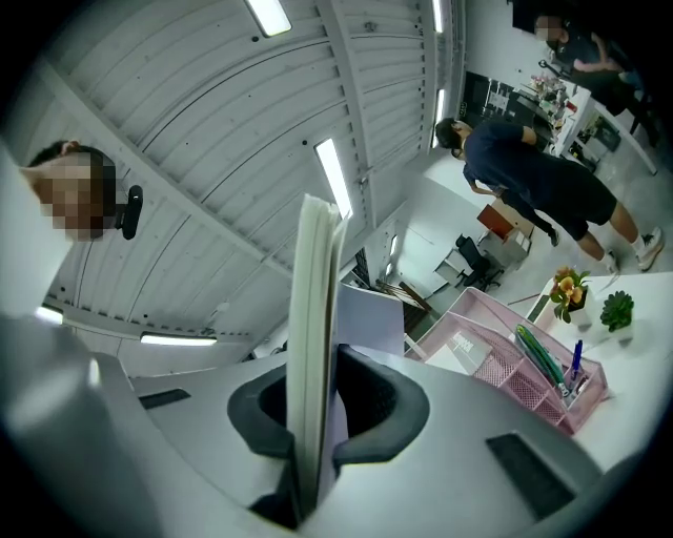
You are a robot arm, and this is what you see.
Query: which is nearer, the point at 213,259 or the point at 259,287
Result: Closer: the point at 213,259
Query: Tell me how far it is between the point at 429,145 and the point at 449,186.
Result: The distance is about 1.08 meters.
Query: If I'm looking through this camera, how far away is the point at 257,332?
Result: Roughly 3.49 meters.
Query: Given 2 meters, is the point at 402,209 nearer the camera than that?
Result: no
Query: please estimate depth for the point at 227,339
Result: It's about 2.81 meters away.
